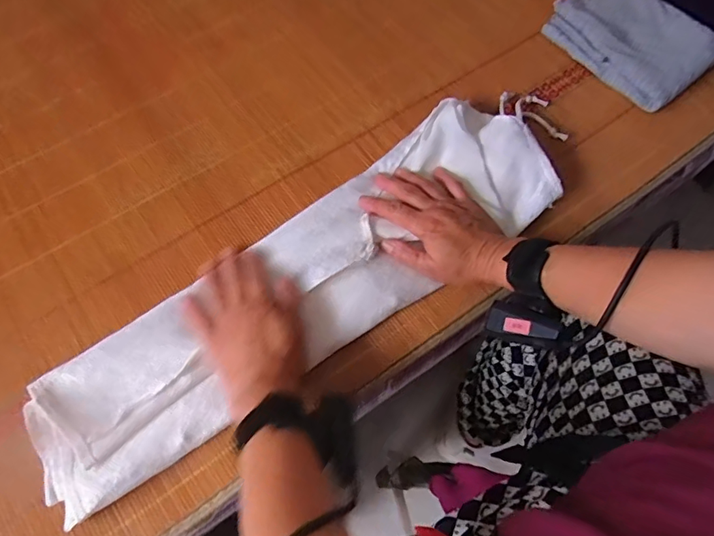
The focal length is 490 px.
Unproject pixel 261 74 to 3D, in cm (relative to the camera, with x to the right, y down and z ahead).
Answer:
(-12.1, -24.5, 61.3)

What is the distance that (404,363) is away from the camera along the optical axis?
0.485 m

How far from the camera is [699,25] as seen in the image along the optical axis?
0.645 m

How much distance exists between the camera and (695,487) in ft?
0.772

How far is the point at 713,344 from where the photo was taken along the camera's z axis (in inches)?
12.89

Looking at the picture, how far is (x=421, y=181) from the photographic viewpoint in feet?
1.766

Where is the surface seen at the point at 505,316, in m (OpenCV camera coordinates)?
(0.135, 0.044, 0.456)

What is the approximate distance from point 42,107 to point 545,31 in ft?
2.116

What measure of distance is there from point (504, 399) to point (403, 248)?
0.412 m

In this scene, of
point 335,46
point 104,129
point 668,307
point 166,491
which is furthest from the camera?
point 335,46

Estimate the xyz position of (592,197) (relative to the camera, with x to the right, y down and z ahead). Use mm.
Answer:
(269, -81, 577)

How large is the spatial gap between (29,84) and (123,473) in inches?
19.26

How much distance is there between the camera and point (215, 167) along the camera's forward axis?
1.847 feet

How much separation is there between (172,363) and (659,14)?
72.7 cm

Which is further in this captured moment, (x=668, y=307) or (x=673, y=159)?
(x=673, y=159)

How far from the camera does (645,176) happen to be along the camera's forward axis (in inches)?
23.02

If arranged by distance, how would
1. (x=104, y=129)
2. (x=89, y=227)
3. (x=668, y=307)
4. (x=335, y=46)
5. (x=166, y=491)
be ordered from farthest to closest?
1. (x=335, y=46)
2. (x=104, y=129)
3. (x=89, y=227)
4. (x=166, y=491)
5. (x=668, y=307)

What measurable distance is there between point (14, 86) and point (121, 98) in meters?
0.137

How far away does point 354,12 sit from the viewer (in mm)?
661

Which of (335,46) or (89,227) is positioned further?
(335,46)

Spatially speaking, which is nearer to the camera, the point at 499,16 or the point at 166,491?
the point at 166,491

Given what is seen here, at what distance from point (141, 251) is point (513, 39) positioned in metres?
0.546

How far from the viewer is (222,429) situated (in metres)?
0.440
